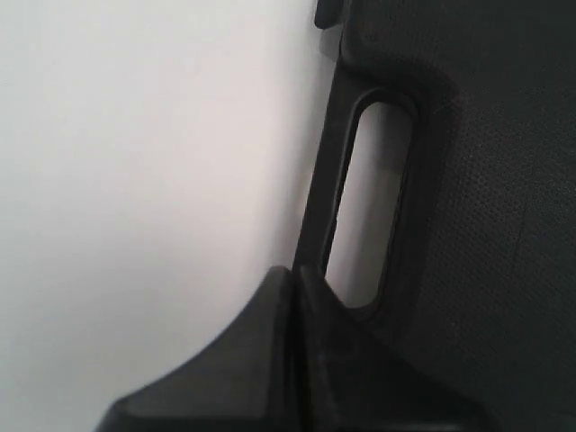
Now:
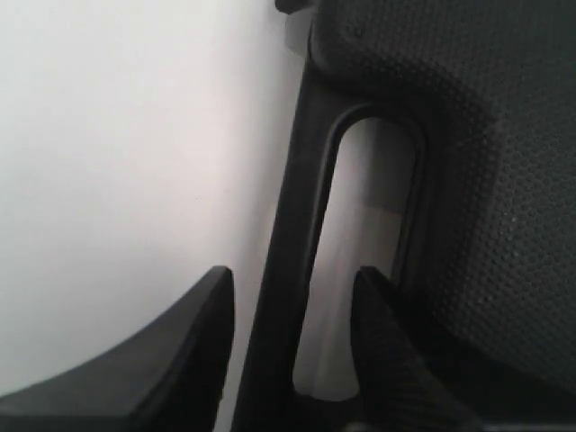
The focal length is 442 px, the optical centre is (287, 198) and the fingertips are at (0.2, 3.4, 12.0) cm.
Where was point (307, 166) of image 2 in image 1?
[337, 129]
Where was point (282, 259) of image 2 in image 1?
[319, 191]
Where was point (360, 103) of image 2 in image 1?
[374, 87]
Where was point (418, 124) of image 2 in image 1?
[412, 100]
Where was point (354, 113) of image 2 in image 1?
[370, 94]
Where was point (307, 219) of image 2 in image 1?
[337, 165]
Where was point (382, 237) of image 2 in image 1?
[389, 190]
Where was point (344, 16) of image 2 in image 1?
[363, 29]
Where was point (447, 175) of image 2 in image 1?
[430, 131]
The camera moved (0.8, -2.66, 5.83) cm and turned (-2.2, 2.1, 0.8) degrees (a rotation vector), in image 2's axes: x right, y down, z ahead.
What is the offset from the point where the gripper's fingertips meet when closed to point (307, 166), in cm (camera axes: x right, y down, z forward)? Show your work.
Same point in image 1: (337, 129)
Lens distortion: small
Without the rotation = (337, 129) rotated by (2.2, -2.1, -0.8) degrees = (320, 111)
Disparity in y = 111 - 166 = -55 px
Pixels from centre = 111 - 198 = -87 px
Depth = (focal length * move down - pixels from centre * move ahead) / disparity = (442 * (-2.66) - (-87) * 5.83) / (-55) = (-1175.72 - (-507.21)) / (-55) = -668.51 / (-55) = 12.2 cm
Right of the camera = (x - centre x) * depth / focal length = (307 - 287) * 12.2 / 442 = 0.6 cm
Down from the camera = (y - centre y) * depth / focal length = (166 - 198) * 12.2 / 442 = -0.9 cm
Offset = (right, down, depth) - fingertips = (0.6, -0.9, 12.2) - (0.2, 3.4, 12.0) = (0.4, -4.3, 0.2) cm
Between the fingers? no
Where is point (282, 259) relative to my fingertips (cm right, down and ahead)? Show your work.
Same point in image 1: (319, 191)
Lens distortion: small
Without the rotation = (319, 191) rotated by (2.2, -2.1, -0.8) degrees = (303, 174)
Disparity in y = 174 - 259 = -85 px
Pixels from centre = 174 - 198 = -24 px
Depth = (focal length * move down - pixels from centre * move ahead) / disparity = (442 * (-2.66) - (-24) * 5.83) / (-85) = (-1175.72 - (-139.92)) / (-85) = -1035.8 / (-85) = 12.2 cm
Right of the camera = (x - centre x) * depth / focal length = (282 - 287) * 12.2 / 442 = -0.1 cm
Down from the camera = (y - centre y) * depth / focal length = (259 - 198) * 12.2 / 442 = 1.7 cm
Offset = (right, down, depth) - fingertips = (-0.1, 1.7, 12.2) - (0.2, 3.4, 12.0) = (-0.3, -1.7, 0.2) cm
Between the fingers? maybe
